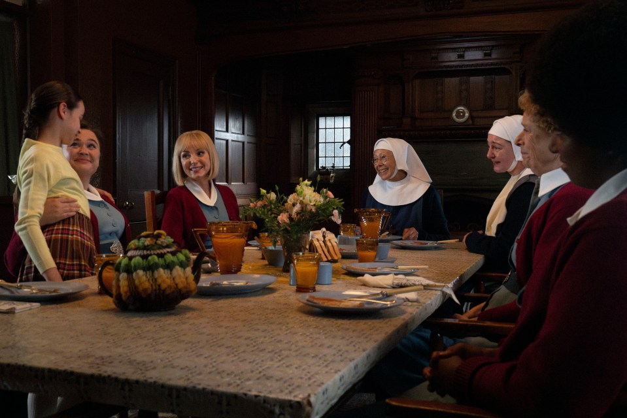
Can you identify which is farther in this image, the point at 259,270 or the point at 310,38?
the point at 310,38

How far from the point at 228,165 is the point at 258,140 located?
111cm

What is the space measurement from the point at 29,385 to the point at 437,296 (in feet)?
3.46

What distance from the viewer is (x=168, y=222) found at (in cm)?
309

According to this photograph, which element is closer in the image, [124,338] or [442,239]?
[124,338]

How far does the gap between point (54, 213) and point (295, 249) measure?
0.87m

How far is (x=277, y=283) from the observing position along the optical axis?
1.80 meters

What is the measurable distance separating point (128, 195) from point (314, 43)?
86.8 inches

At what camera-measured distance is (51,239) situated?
209 centimetres

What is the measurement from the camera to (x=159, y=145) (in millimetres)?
5215

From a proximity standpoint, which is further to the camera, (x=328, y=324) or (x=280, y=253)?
(x=280, y=253)

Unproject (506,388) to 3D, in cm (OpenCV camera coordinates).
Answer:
(31, 29, 93)

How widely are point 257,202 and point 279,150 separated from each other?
6.11 meters

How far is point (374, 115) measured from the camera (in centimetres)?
713

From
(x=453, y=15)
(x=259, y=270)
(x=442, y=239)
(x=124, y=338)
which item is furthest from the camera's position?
(x=453, y=15)

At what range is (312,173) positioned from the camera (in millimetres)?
8195

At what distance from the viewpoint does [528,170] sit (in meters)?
2.82

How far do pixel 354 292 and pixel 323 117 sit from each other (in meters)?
6.94

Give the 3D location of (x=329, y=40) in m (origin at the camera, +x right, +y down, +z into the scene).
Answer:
(0.15, -1.56, 5.37)

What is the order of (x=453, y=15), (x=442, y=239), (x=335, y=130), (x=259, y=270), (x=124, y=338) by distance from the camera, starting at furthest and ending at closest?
(x=335, y=130) → (x=453, y=15) → (x=442, y=239) → (x=259, y=270) → (x=124, y=338)

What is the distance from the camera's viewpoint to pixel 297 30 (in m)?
5.48

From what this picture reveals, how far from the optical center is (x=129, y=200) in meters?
4.78

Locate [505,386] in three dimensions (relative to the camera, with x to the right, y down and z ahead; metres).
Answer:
(0.31, 0.29, 0.93)
